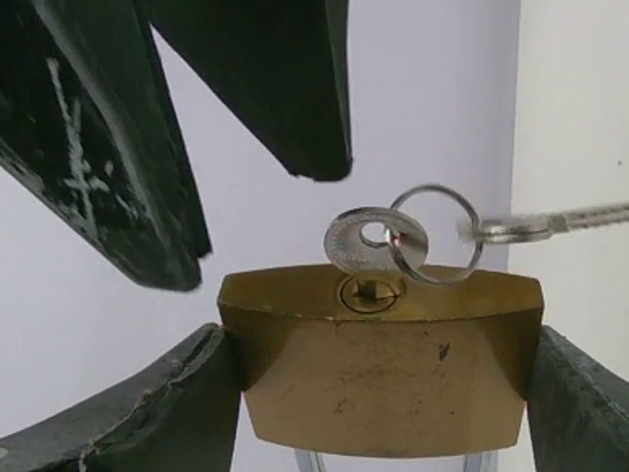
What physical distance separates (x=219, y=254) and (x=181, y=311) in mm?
65

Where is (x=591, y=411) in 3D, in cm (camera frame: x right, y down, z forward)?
(4.2, 2.7, 9.2)

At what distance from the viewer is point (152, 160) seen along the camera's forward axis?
3.50 inches

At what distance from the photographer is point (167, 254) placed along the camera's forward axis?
0.311 ft

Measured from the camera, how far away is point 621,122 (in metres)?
0.470

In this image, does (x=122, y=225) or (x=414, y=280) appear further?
(x=414, y=280)

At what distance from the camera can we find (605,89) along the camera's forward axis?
496 mm

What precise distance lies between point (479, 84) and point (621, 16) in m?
0.218

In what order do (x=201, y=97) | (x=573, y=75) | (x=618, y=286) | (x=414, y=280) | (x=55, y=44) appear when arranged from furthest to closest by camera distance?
(x=201, y=97) → (x=573, y=75) → (x=618, y=286) → (x=414, y=280) → (x=55, y=44)

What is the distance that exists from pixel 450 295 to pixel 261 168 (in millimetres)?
540

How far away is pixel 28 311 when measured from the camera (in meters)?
0.605

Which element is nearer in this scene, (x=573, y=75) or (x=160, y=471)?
(x=160, y=471)

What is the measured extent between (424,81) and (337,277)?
593 millimetres

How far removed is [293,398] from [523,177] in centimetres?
54.9

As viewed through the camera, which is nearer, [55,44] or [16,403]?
[55,44]

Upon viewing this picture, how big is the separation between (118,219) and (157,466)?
0.119ft

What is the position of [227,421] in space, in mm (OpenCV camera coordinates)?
(-17, 37, 129)

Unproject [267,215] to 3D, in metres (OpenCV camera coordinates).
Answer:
(-0.046, -0.020, 0.647)

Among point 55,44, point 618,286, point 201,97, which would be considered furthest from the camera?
point 201,97

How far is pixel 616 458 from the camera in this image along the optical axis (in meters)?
0.081

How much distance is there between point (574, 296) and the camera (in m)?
0.504

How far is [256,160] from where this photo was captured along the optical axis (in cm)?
65.6

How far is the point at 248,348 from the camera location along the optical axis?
137 millimetres
